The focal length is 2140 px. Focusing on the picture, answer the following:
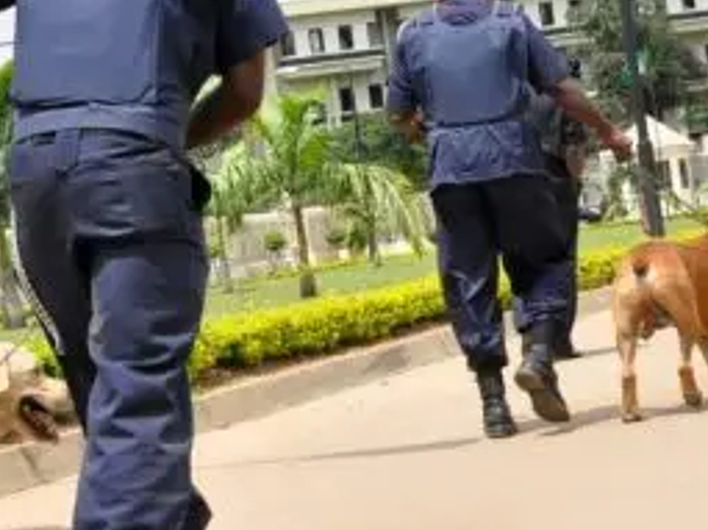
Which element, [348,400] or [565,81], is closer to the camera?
[565,81]

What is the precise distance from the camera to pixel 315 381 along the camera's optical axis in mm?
13334

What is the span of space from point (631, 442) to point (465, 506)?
1.41 metres

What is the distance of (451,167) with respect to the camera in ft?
29.8

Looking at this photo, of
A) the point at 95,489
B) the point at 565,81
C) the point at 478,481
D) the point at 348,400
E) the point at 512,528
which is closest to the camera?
the point at 95,489

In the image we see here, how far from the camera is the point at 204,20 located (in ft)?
15.1

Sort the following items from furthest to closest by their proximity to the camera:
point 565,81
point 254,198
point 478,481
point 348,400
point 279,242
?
1. point 279,242
2. point 254,198
3. point 348,400
4. point 565,81
5. point 478,481

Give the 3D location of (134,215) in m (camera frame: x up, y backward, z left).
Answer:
(0.10, -4.34, 0.45)

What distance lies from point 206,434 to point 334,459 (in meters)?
2.33

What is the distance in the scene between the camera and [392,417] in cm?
1081

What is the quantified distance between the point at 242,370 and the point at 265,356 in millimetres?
274

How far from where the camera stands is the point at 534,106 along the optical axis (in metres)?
9.24

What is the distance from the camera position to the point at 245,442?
422 inches

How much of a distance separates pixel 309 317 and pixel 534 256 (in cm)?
481

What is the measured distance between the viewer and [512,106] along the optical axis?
9.06 metres

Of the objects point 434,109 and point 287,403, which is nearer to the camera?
point 434,109

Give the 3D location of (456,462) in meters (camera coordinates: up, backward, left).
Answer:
(-0.77, -8.40, -0.40)

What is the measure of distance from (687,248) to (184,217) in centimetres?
511

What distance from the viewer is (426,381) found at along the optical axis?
515 inches

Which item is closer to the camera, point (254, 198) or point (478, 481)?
point (478, 481)

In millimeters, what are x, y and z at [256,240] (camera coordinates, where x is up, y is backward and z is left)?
(601, -51444, 2338)

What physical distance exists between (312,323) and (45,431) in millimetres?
8079

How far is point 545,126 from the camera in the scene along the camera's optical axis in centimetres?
957
